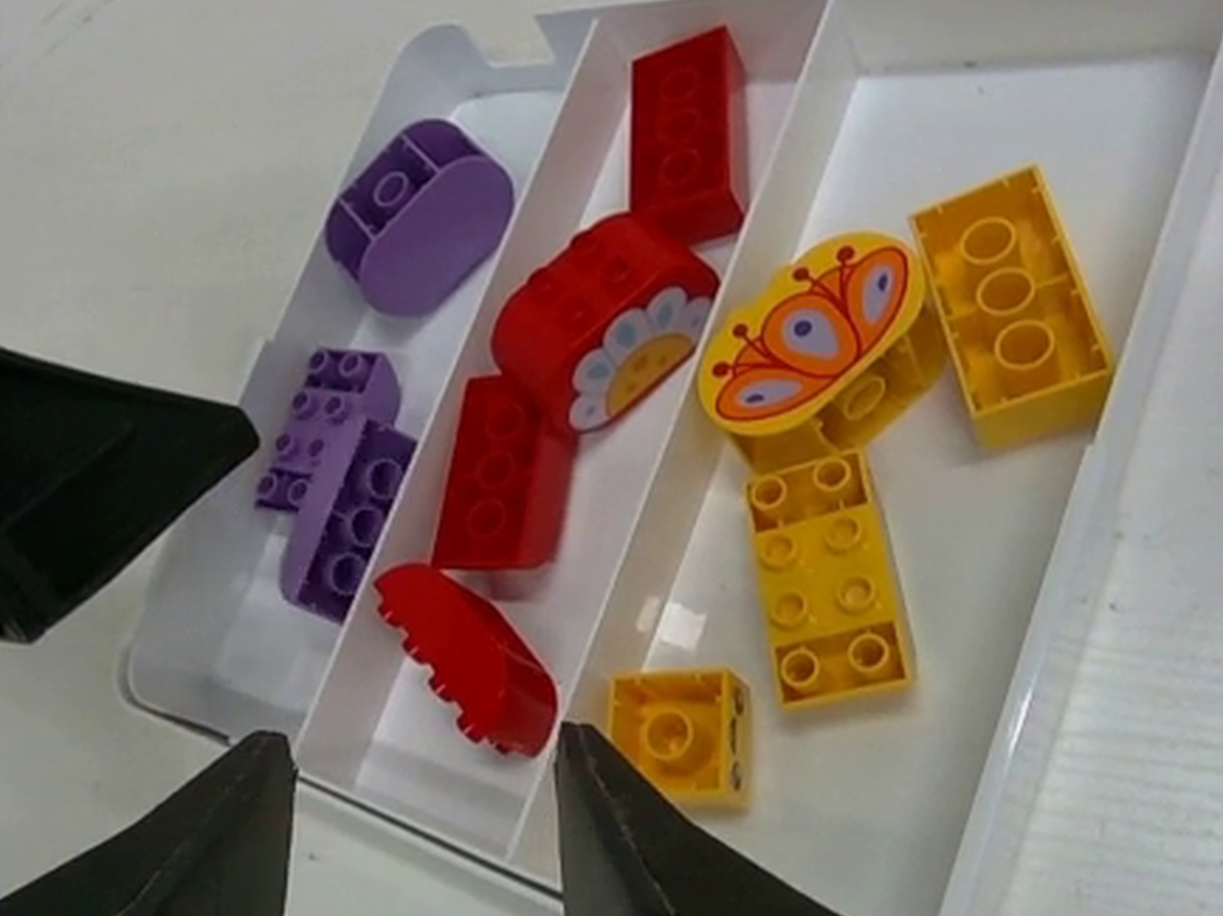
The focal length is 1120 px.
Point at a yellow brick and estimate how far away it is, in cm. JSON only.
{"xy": [1010, 297], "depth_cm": 27.3}
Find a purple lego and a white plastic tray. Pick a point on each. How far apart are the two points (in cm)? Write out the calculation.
Purple lego: at (429, 207), depth ≈ 36.5 cm
White plastic tray: at (903, 91), depth ≈ 32.6 cm
Offset across the image ≈ 14.2 cm
Depth offset = 36.5 − 32.6 = 3.9 cm
Distance = √(offset across the image² + depth offset²) = √(14.2² + 3.9²) = 14.7 cm
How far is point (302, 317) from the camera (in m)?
0.394
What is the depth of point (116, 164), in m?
0.556
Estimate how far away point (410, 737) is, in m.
0.345
